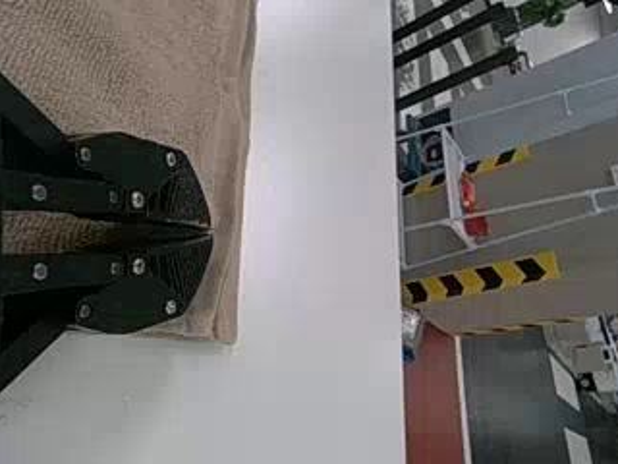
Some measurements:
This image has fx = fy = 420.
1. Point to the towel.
(159, 68)
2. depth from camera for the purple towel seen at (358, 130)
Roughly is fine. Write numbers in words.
Not in this picture
